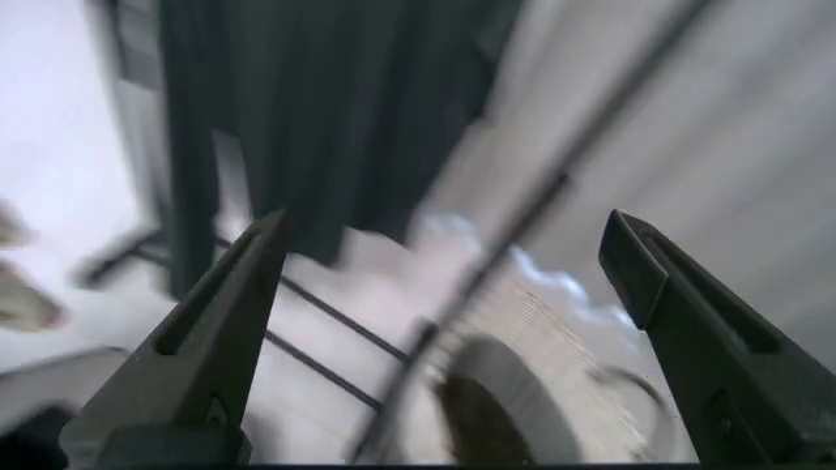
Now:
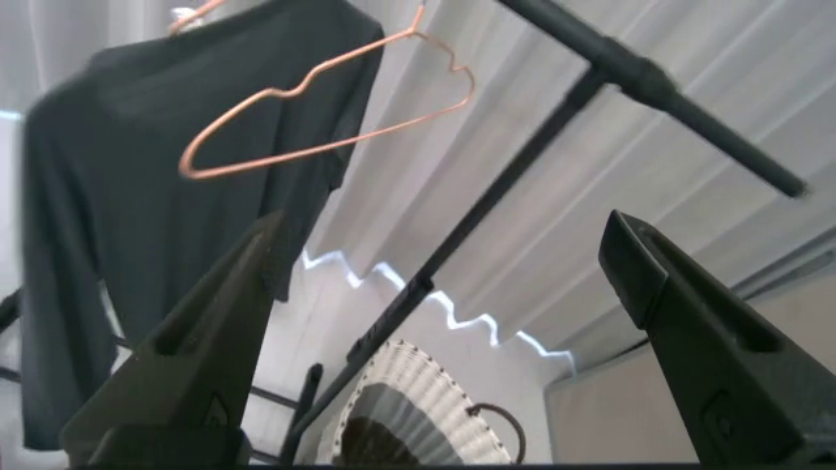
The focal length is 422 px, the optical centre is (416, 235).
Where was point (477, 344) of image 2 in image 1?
[603, 336]
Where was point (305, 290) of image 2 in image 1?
[421, 247]
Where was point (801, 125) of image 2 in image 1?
out of view
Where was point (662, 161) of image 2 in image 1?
out of view
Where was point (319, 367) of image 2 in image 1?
[424, 320]
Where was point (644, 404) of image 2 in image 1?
out of view
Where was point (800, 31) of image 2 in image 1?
out of view
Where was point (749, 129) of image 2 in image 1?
out of view
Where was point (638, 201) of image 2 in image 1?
out of view
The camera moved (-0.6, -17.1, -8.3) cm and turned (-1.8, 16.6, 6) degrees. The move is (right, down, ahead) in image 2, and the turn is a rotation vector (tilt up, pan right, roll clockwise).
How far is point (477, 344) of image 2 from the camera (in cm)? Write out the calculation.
In image 1: (603, 336)
Lens distortion: small
With the camera's turn undone = (603, 336) rotated by (1.8, -16.6, -6) degrees = (477, 302)
Parallax in y = 302 − 344 = -42 px
Pixels from centre = 302 − 235 = 67 px
Depth = (focal length × move down − pixels from centre × move ahead) / parallax = (422 × (-17.1) − 67 × (-8.3)) / (-42) = (-7216.2 − (-556.1)) / (-42) = -6660.1 / (-42) = 158.6 cm
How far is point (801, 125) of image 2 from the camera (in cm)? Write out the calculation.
In image 1: out of view, so can't triangulate
Estimated depth ≈ 98.9 cm
